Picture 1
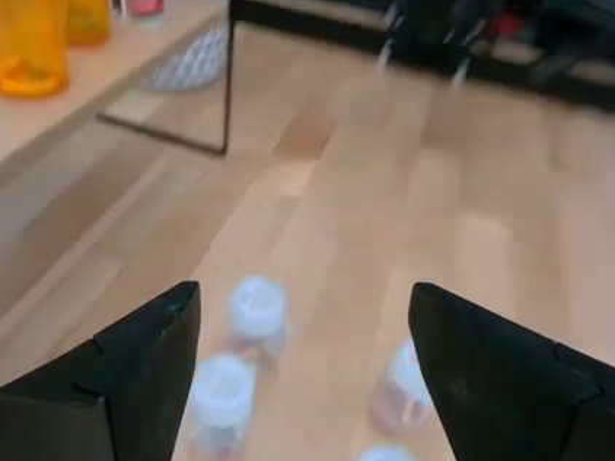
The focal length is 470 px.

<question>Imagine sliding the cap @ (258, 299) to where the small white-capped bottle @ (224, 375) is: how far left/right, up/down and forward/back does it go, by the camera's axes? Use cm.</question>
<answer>1.6 cm left, 3.2 cm down, 3.8 cm back</answer>
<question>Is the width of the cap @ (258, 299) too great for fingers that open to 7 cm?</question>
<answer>no</answer>
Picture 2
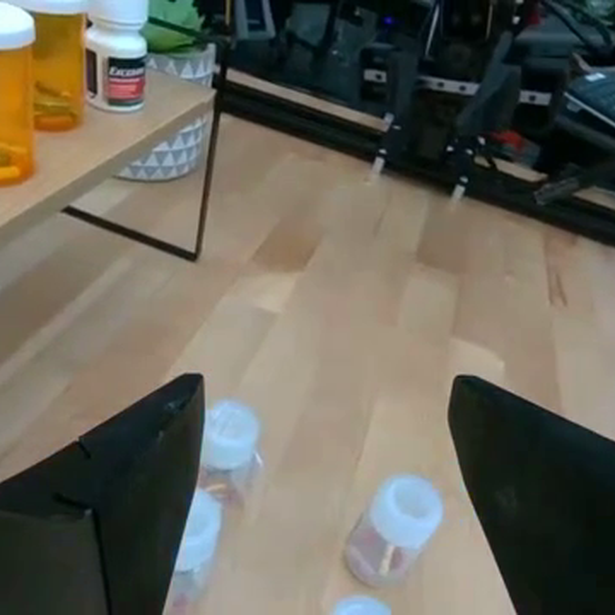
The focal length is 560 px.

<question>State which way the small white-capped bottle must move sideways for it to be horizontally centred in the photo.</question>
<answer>left</answer>
